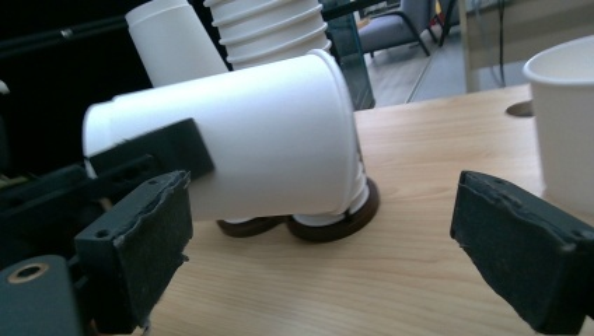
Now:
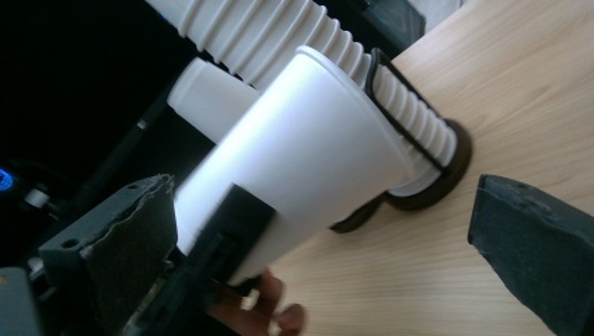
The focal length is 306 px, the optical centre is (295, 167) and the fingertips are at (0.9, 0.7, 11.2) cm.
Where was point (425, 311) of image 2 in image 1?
[275, 332]
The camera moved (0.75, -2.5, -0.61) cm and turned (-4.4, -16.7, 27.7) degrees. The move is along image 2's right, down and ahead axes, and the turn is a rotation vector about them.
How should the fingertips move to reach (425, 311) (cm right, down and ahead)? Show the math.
In image 1: (275, 332)
Lens distortion: small
Corrected for the turn = (275, 332) rotated by (4.4, 16.7, -27.7) degrees = (438, 281)
Shift in y = 281 - 311 = -30 px
Pixels from centre = 281 - 167 = 114 px
Depth = (focal length * move down - pixels from centre * move ahead) / shift = (306 * (-2.5) - 114 * (-0.61)) / (-30) = (-765 - (-69.54)) / (-30) = -695.46 / (-30) = 23.2 cm
Right of the camera = (x - centre x) * depth / focal length = (425 - 295) * 23.2 / 306 = 9.9 cm
Down from the camera = (y - centre y) * depth / focal length = (311 - 167) * 23.2 / 306 = 10.9 cm
Offset = (right, down, depth) - fingertips = (9.9, 10.9, 23.2) - (0.9, 0.7, 11.2) = (9.0, 10.2, 12.0) cm
Between the fingers? no
